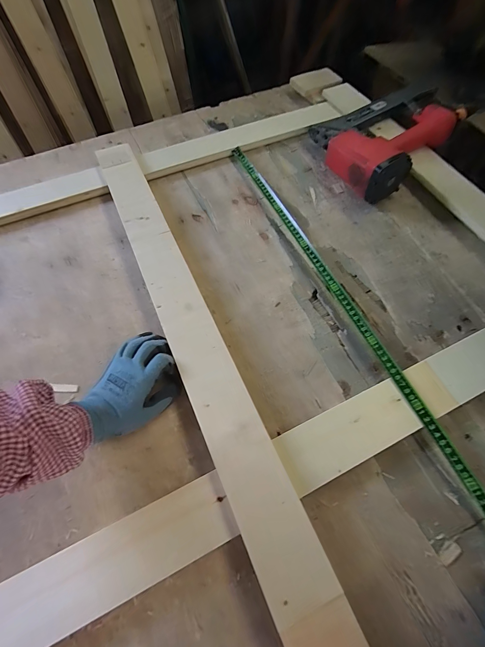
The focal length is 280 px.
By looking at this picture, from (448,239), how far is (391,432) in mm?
385

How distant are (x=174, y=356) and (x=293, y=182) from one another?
443mm

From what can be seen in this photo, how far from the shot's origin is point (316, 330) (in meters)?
0.44

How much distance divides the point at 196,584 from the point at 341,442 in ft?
0.74

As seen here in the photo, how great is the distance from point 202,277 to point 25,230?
0.35 metres

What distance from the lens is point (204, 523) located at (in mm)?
315

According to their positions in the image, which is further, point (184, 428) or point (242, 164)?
point (242, 164)

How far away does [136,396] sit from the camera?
0.35 metres

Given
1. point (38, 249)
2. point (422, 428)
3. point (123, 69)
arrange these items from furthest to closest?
point (123, 69)
point (38, 249)
point (422, 428)

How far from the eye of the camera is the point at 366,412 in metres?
0.37

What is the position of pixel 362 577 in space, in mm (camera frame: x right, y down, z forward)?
(132, 280, 311)

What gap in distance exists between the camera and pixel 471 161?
3.582 feet

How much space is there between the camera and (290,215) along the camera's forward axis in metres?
0.52

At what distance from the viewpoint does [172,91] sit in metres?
1.00

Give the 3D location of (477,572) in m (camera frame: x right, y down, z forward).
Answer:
(0.258, 0.273, 0.308)

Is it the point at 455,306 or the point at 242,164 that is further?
the point at 242,164

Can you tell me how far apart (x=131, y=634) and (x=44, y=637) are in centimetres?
8.0

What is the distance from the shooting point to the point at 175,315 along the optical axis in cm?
41.1

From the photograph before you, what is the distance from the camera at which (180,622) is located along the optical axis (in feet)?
0.96

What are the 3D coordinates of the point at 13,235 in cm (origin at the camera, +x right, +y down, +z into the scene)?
(-42.3, -16.2, 51.9)

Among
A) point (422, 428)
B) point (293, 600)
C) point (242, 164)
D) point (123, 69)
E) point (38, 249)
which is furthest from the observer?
point (123, 69)

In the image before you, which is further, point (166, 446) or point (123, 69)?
point (123, 69)

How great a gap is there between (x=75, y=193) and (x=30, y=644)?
64.4 cm
